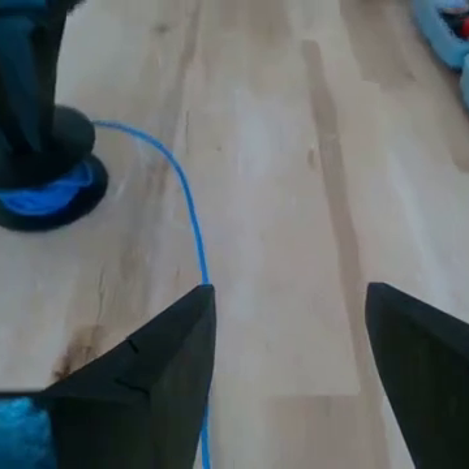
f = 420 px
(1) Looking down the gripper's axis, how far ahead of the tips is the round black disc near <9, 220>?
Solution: Around 11.4 centimetres.
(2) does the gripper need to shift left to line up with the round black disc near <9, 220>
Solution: Yes.
